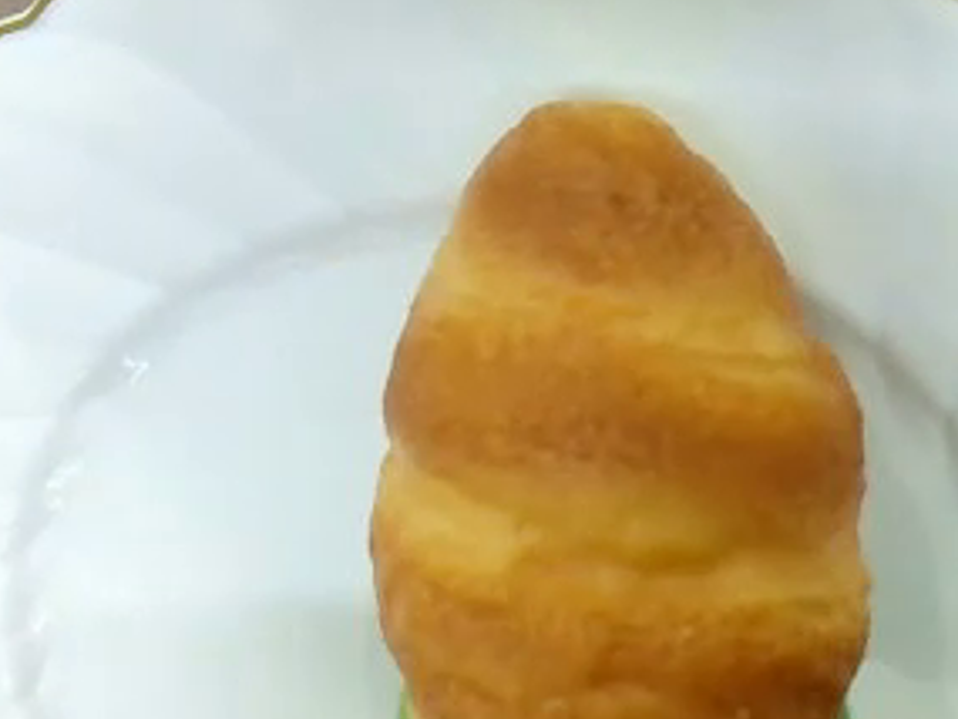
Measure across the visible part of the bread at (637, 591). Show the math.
True size ≈ 4.6 cm
Edge pixels: (378, 591), (868, 591)
Apparent size = 868 - 378 = 490 px
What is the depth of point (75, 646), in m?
0.156
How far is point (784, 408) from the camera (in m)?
0.106
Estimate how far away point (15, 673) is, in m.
0.158
